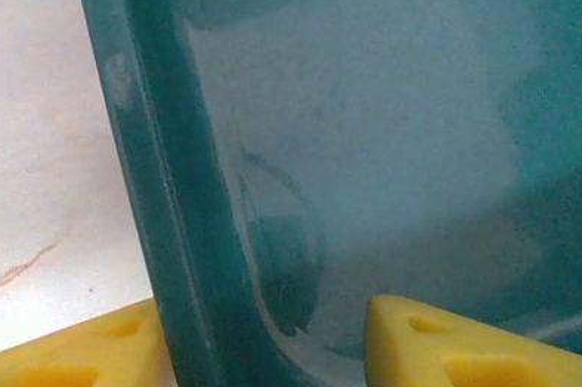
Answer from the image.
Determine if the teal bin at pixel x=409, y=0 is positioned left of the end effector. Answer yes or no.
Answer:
no
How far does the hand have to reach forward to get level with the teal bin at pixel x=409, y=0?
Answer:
Close to 8 centimetres.
